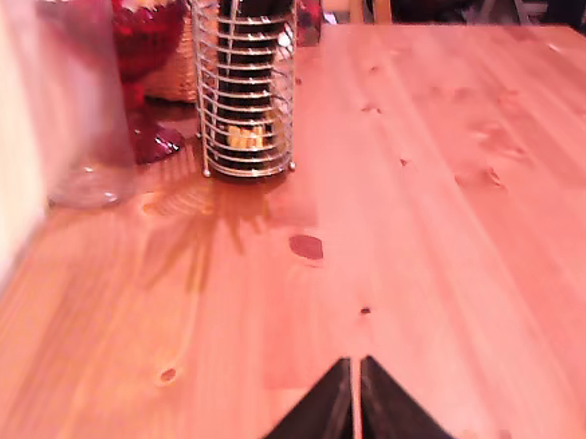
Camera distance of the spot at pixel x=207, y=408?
Roughly 34.2 cm.

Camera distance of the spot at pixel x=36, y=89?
Roughly 48.6 cm.

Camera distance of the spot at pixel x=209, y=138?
Roughly 56.3 cm.

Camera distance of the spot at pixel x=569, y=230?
Roughly 50.4 cm.

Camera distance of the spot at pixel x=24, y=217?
Roughly 49.1 cm.

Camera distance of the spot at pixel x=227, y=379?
Roughly 36.1 cm.

